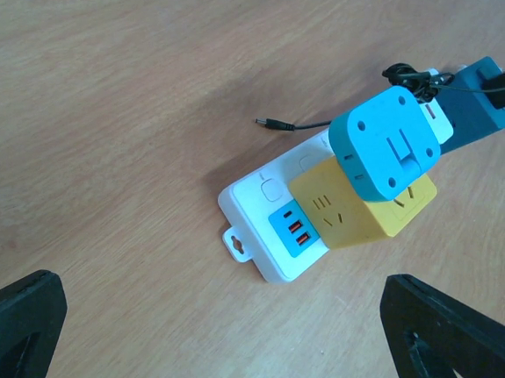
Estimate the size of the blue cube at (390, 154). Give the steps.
Actual size ≈ 5.4 cm
Opposite edges: (362, 104), (408, 185)
Size in the image = sqrt((408 - 362)^2 + (185 - 104)^2) = 93 px
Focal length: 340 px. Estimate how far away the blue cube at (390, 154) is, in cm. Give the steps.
Distance = focal length * actual size / size in the image = 340 * 5.4 / 93 = 19.7 cm
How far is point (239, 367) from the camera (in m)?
0.230
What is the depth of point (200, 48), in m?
0.310
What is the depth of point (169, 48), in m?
0.299
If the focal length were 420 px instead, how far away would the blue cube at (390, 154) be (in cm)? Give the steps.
Distance = focal length * actual size / size in the image = 420 * 5.4 / 93 = 24.4 cm
